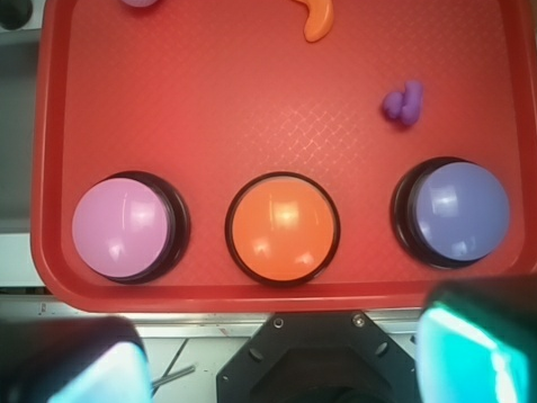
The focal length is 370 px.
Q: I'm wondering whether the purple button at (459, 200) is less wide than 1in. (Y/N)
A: N
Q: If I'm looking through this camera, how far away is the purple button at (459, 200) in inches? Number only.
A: 10.2
